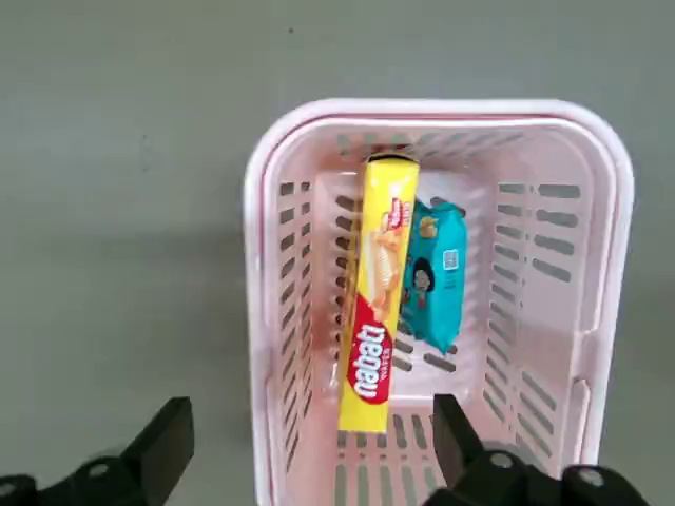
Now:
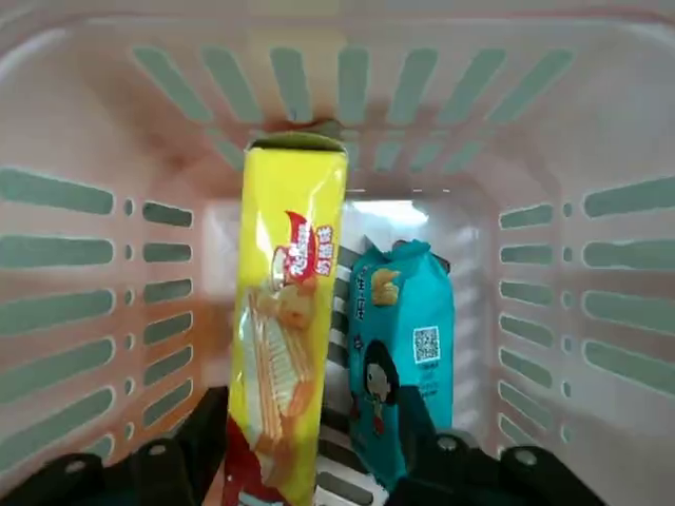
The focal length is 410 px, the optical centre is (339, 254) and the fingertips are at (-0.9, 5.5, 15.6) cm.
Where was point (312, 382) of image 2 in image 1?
[398, 275]
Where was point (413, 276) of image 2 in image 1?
[446, 222]
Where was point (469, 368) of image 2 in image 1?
[474, 274]
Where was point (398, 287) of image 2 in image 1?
[436, 228]
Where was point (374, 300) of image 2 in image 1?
[421, 235]
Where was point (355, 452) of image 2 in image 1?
[405, 322]
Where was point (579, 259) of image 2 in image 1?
[533, 216]
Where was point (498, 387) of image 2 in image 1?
[490, 285]
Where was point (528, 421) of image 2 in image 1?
[505, 302]
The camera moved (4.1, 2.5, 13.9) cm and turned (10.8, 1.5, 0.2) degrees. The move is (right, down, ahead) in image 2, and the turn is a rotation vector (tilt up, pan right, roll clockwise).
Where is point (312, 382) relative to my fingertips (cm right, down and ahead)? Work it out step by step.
In image 1: (398, 275)
Lens distortion: small
With the camera's turn undone = (398, 275) rotated by (-10.8, -1.5, -0.2) degrees = (389, 354)
Disparity in x = 389 - 312 = 77 px
Pixels from centre = 389 - 339 = 50 px
Depth = (focal length * move right - pixels from centre * move ahead) / disparity = (410 * 4.1 - 50 * 13.9) / 77 = (1681 - 695) / 77 = 986 / 77 = 12.8 cm
Right of the camera = (x - centre x) * depth / focal length = (312 - 339) * 12.8 / 410 = -0.8 cm
Down from the camera = (y - centre y) * depth / focal length = (382 - 254) * 12.8 / 410 = 4.0 cm
From the fingertips = (right, down, depth) - fingertips = (-0.8, 4.0, 12.8) - (-0.9, 5.5, 15.6) = (0.1, -1.5, -2.8) cm
Between the fingers? maybe
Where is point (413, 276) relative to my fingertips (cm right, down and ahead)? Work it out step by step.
In image 1: (446, 222)
Lens distortion: small
With the camera's turn undone = (446, 222) rotated by (-10.8, -1.5, -0.2) degrees = (435, 299)
Disparity in y = 299 - 276 = 23 px
Pixels from centre = 299 - 254 = 45 px
Depth = (focal length * move down - pixels from centre * move ahead) / disparity = (410 * 2.5 - 45 * 13.9) / 23 = (1025 - 625.5) / 23 = 399.5 / 23 = 17.4 cm
Right of the camera = (x - centre x) * depth / focal length = (413 - 339) * 17.4 / 410 = 3.1 cm
Down from the camera = (y - centre y) * depth / focal length = (276 - 254) * 17.4 / 410 = 0.9 cm
From the fingertips = (right, down, depth) - fingertips = (3.1, 0.9, 17.4) - (-0.9, 5.5, 15.6) = (4.0, -4.6, 1.8) cm
Between the fingers? no
